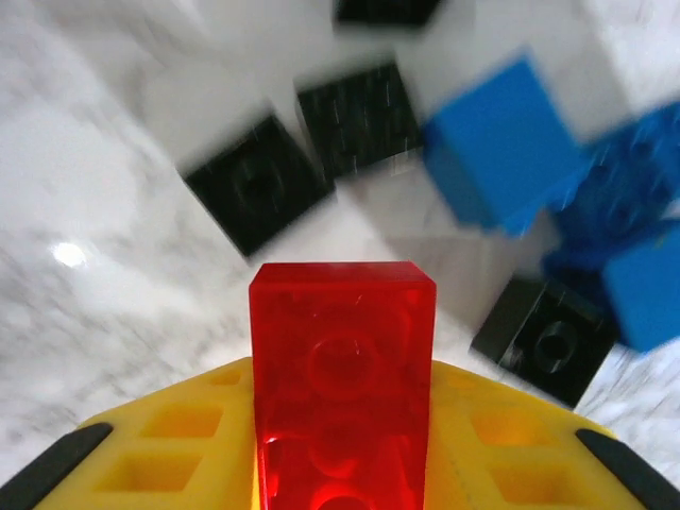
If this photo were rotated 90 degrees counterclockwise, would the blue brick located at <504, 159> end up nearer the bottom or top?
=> top
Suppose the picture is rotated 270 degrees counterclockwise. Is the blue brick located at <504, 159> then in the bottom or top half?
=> bottom
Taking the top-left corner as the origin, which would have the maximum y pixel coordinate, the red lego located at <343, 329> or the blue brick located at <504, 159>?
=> the red lego
